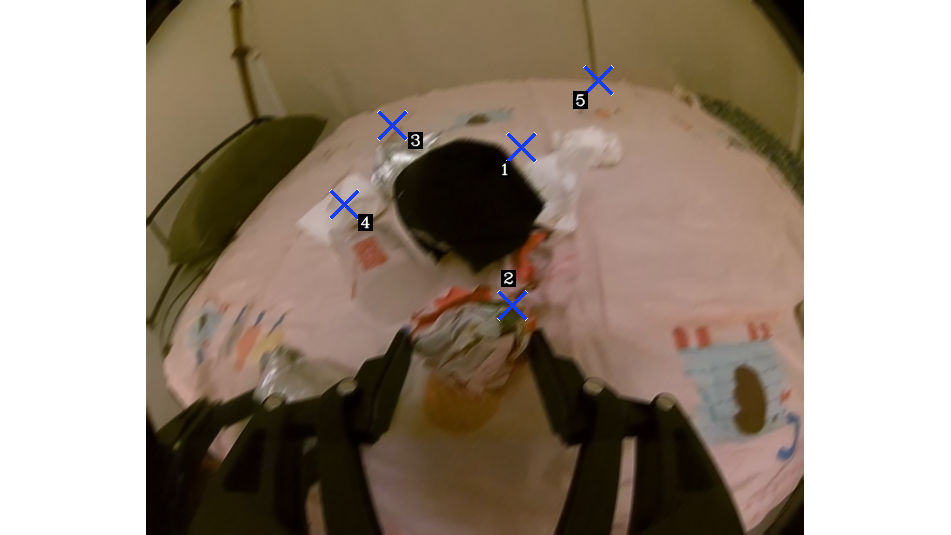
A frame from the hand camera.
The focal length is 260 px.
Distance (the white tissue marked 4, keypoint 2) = 21 cm.
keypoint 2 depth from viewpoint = 11 cm.
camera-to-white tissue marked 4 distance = 24 cm.
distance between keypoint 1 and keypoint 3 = 39 cm.
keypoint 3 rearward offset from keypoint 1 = 22 cm.
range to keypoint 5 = 62 cm.
